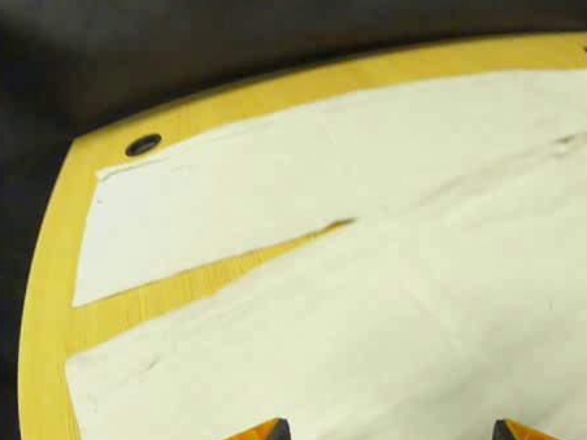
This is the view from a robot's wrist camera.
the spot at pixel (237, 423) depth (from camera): 21 centimeters
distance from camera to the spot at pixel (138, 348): 27 centimeters
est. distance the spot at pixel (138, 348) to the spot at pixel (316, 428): 14 centimeters
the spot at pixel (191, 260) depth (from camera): 32 centimeters
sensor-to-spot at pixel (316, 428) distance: 20 centimeters
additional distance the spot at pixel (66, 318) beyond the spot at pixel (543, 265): 5 centimeters
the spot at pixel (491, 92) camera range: 46 centimeters
